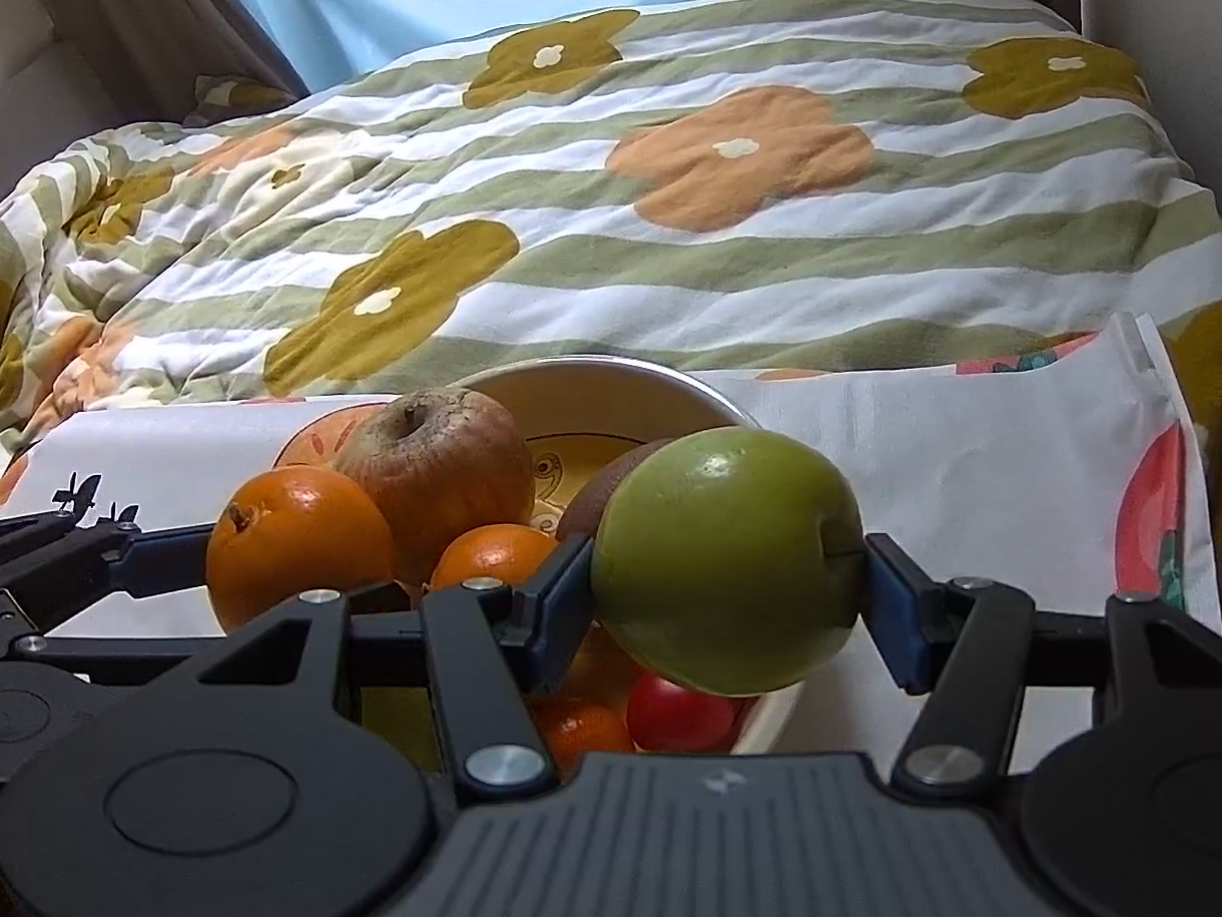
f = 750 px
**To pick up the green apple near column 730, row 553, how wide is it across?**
I'd say 1.8in.

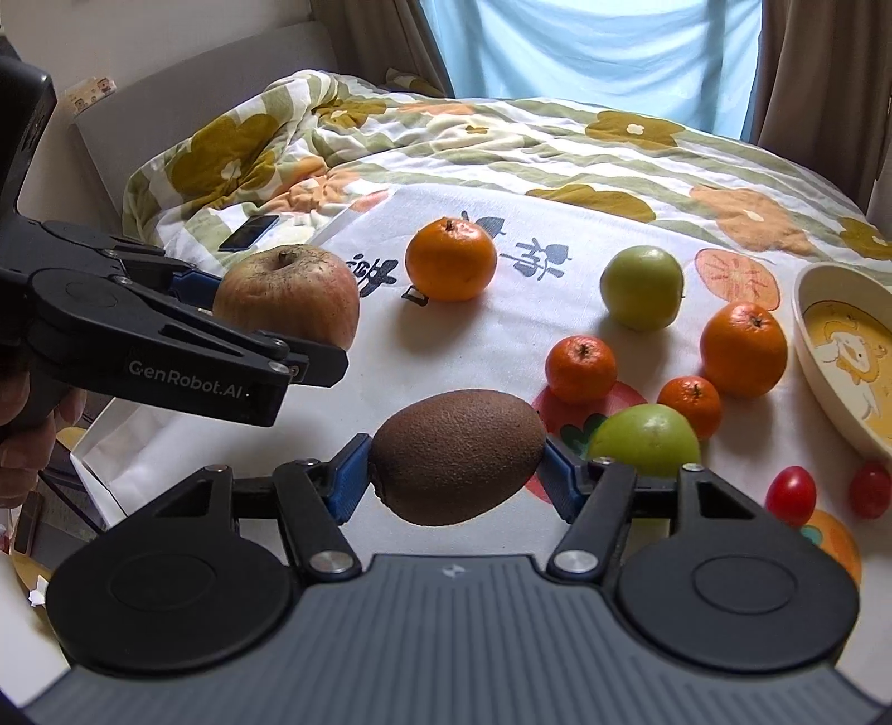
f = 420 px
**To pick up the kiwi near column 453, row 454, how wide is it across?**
I'd say 2.2in.

